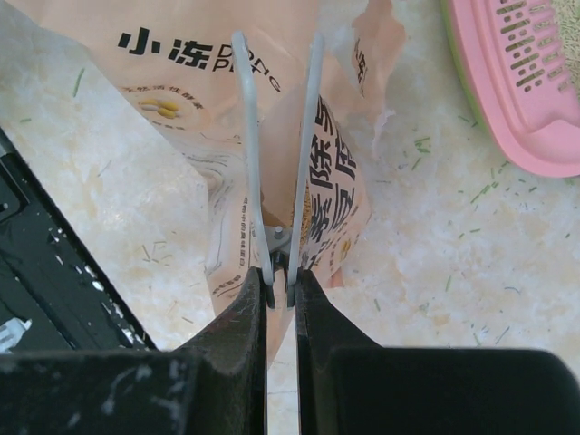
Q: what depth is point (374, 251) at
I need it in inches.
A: 15.8
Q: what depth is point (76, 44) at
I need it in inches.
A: 13.7
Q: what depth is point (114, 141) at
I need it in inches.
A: 14.5
